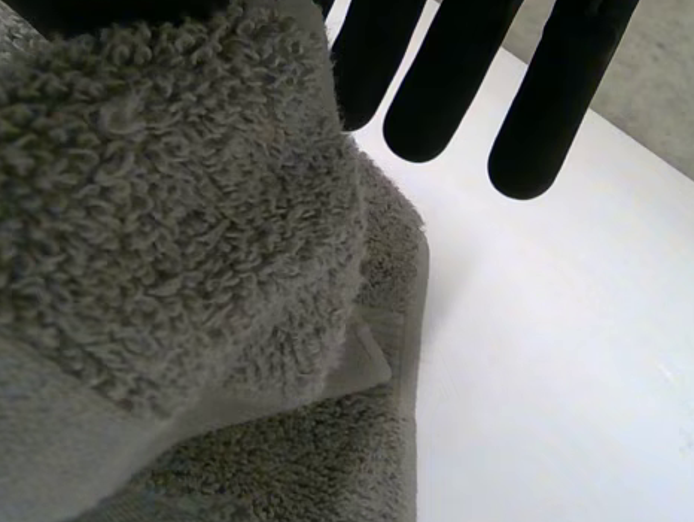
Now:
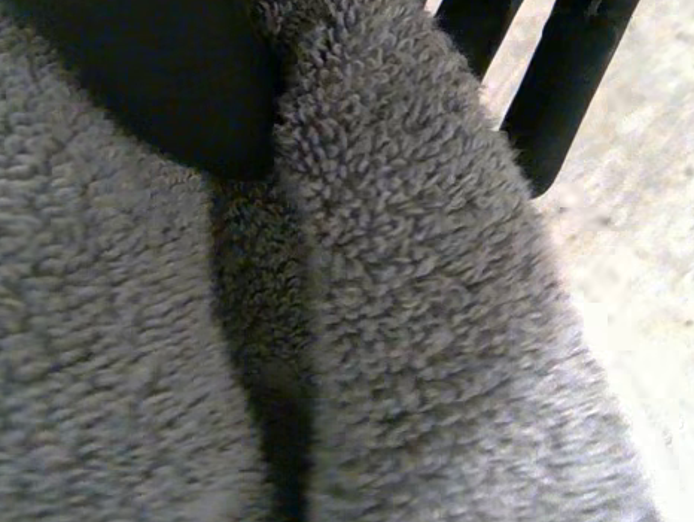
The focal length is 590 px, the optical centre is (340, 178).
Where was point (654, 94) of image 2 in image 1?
out of view
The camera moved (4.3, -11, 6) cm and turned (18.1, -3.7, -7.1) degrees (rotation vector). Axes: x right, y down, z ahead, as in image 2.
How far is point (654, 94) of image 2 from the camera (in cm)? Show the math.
In image 1: out of view, so can't triangulate
Depth by eye ≈ 50.5 cm
